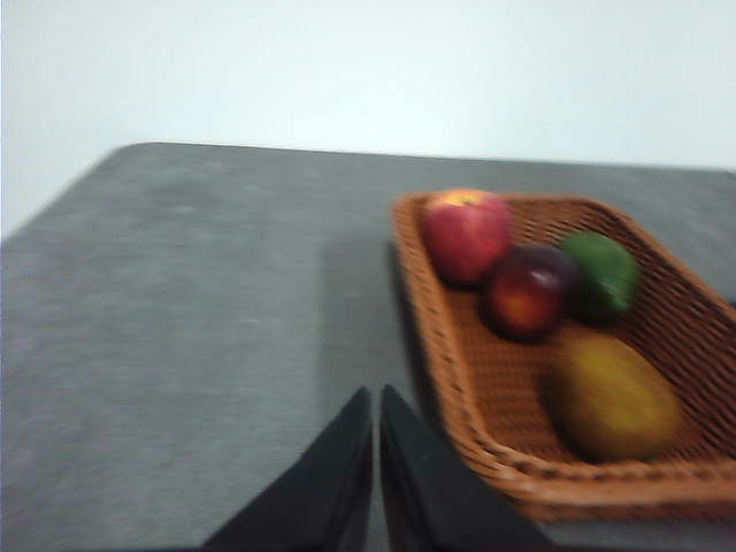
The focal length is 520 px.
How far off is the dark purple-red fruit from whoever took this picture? 33.3 centimetres.
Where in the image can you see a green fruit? (600, 275)
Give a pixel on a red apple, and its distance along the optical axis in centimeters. (466, 234), 37.6 centimetres
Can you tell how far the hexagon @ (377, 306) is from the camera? There isn't a hexagon in this view.
